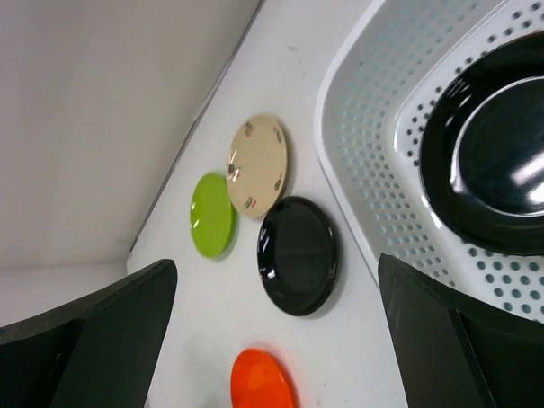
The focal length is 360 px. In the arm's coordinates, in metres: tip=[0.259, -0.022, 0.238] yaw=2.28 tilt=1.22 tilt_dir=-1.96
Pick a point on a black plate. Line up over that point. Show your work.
Black plate: pixel (512, 166)
Where the gripper would land: (488, 260)
Gap right in the picture ≈ 0.027 m
Gap up in the picture ≈ 0.069 m
Picture right, in the arm's axes = (cos(yaw), sin(yaw)) = (cos(2.28), sin(2.28)) = (-0.651, 0.759)
Picture up, in the arm's axes = (-sin(yaw), cos(yaw)) = (-0.759, -0.651)
Move = gap right × picture right + gap up × picture up = 0.027 × (-0.651, 0.759) + 0.069 × (-0.759, -0.651) = (-0.070, -0.024) m
New position = tip + move = (0.259, -0.022) + (-0.070, -0.024) = (0.189, -0.046) m
Length of the move = √((-0.070)² + (-0.024)²) = 0.074 m
Lined up to begin with (within 0.02 m)? 0.074 ≥ 0.02, so no
